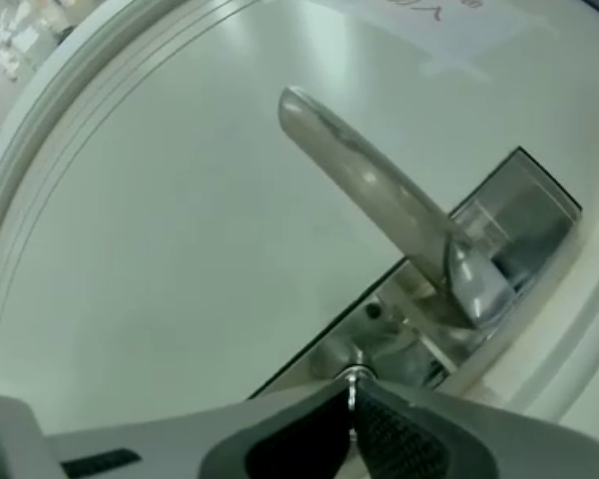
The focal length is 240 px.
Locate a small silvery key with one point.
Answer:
(350, 380)

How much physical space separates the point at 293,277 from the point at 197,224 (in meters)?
0.091

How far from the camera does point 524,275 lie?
0.104 m

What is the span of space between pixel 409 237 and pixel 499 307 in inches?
1.75

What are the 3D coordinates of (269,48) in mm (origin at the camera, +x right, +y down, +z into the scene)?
(-43, -215, 244)

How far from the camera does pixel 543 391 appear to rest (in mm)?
64

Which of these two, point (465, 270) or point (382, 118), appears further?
point (382, 118)

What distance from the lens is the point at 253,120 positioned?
8.19 inches

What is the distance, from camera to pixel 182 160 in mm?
219

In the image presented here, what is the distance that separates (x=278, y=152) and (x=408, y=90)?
12.0 cm

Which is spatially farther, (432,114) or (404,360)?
(432,114)

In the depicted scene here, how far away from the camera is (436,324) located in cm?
11.1

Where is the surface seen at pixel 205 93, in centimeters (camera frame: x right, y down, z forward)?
(-10.6, -15.7, 24.6)

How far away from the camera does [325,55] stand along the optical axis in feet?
0.706

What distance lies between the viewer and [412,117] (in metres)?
0.165

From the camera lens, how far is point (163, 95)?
10.84 inches

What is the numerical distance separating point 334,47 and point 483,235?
23.3 cm
